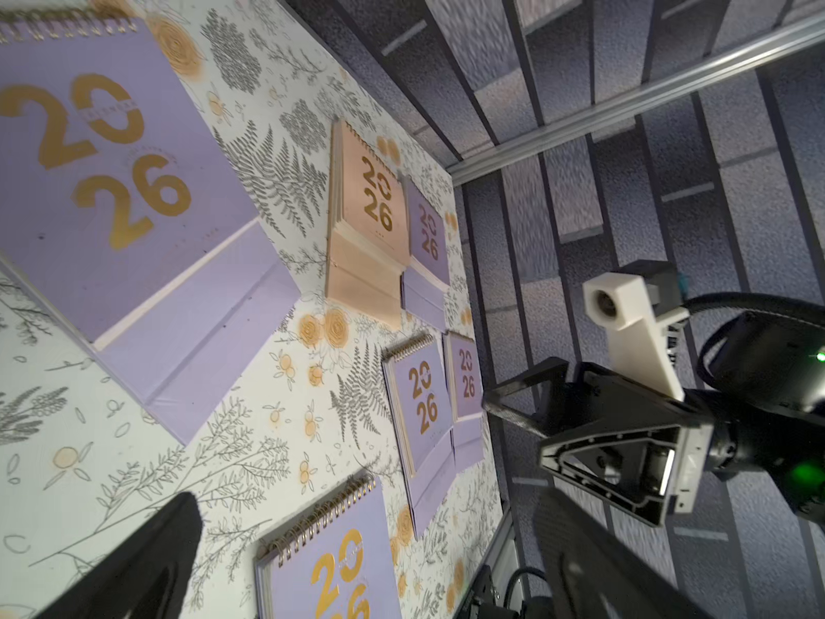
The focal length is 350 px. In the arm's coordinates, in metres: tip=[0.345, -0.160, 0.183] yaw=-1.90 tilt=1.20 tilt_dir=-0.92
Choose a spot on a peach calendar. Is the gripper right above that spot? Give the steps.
Peach calendar: at (369, 214)
Going straight down, the gripper lands at: (104, 488)
Gap right in the picture ≈ 0.204 m
Gap up in the picture ≈ 0.279 m
Picture right, in the arm's axes = (cos(yaw), sin(yaw)) = (cos(-1.90), sin(-1.90)) = (-0.323, -0.946)
Picture up, in the arm's axes = (-sin(yaw), cos(yaw)) = (0.946, -0.323)
Move = gap right × picture right + gap up × picture up = 0.204 × (-0.323, -0.946) + 0.279 × (0.946, -0.323) = (0.198, -0.283) m
Target = tip + move = (0.345, -0.160) + (0.198, -0.283) = (0.543, -0.443) m
Length of the move = √(0.198² + (-0.283)²) = 0.345 m
Lined up (within 0.02 m)? 0.345 ≥ 0.02, so no
